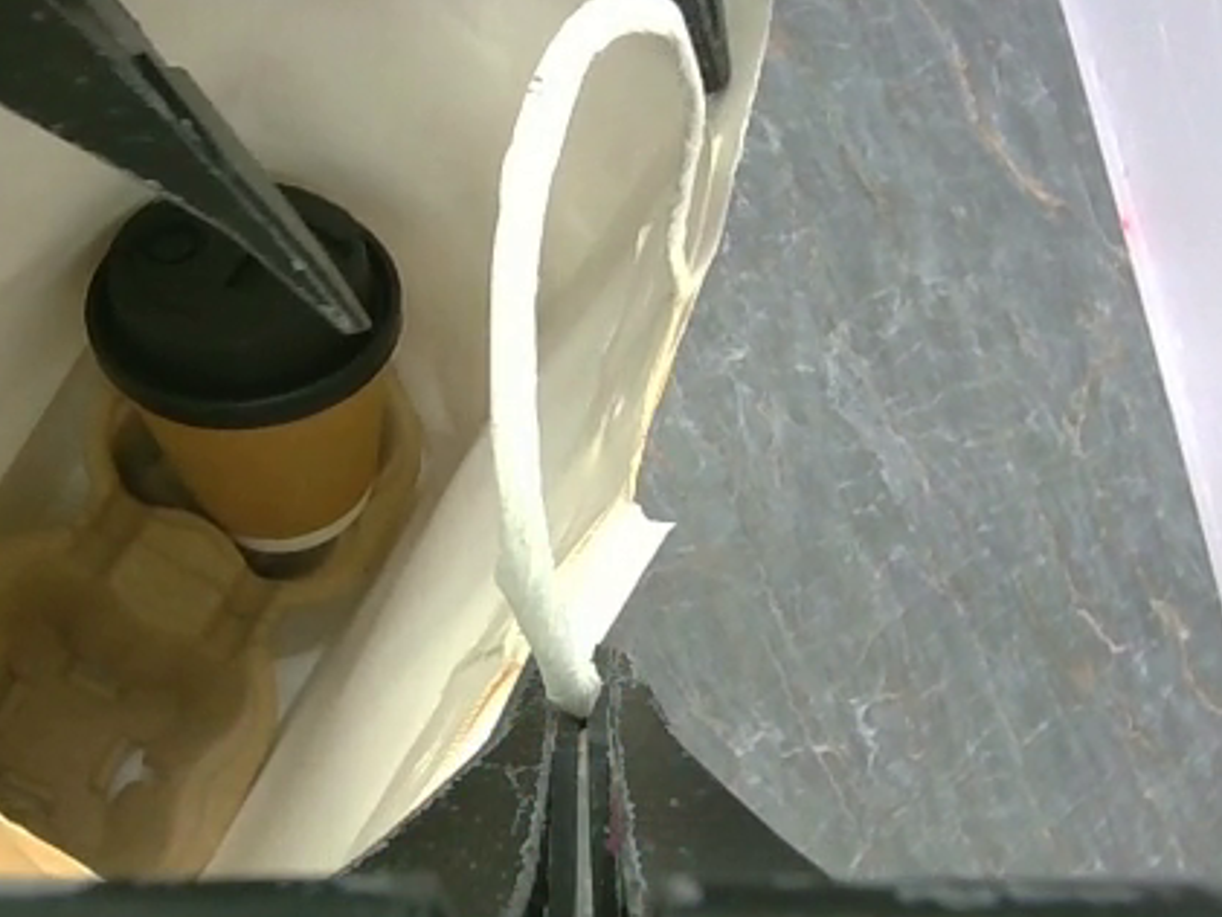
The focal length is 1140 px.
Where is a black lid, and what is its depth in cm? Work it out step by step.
Location: (204, 338)
Edge pixels: (88, 328), (399, 294)
Apparent size = √((399 - 88)² + (328 - 294)²) = 313 px
True size ≈ 8.0 cm
Distance = focal length × true size / apparent size = 1140 × 8.0 / 313 = 29.1 cm
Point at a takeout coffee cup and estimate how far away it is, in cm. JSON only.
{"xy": [262, 401], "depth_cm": 29.2}
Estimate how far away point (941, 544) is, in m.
0.599
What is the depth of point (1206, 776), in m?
0.654
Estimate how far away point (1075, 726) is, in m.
0.614
